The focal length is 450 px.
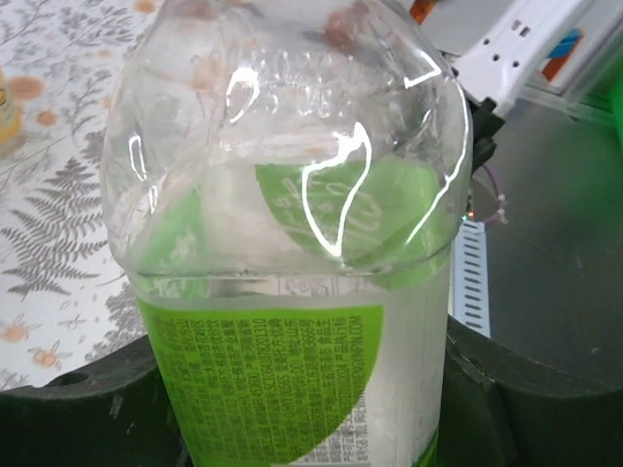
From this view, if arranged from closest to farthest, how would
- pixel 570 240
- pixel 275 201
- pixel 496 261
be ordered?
pixel 275 201
pixel 496 261
pixel 570 240

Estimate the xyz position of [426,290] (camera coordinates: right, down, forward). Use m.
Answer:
(0.017, 0.009, 0.068)

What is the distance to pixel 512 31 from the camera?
1.289 ft

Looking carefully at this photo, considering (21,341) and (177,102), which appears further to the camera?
(21,341)

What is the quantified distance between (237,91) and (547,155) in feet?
2.255

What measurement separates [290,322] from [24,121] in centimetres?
53.9

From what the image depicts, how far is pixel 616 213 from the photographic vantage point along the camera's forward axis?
0.609m

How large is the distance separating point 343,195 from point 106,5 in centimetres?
70.5

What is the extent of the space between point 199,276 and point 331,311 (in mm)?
19

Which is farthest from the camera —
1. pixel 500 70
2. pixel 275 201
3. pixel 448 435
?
pixel 500 70

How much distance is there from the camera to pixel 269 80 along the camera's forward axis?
0.068m

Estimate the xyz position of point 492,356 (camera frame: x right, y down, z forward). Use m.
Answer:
(0.035, 0.024, 0.086)

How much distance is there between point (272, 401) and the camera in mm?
69

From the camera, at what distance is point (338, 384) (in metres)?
0.068

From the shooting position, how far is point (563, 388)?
7.0 centimetres

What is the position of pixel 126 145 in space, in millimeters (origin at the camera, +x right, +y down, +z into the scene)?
(-29, -14, 72)

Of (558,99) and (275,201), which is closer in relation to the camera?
(275,201)

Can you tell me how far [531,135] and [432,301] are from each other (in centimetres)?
68.9

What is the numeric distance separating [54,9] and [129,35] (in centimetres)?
10.3

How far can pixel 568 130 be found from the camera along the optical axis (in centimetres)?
69.4

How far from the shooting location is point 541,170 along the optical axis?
2.062 feet

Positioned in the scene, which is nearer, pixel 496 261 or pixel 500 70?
pixel 500 70

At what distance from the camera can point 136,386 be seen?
0.222 feet
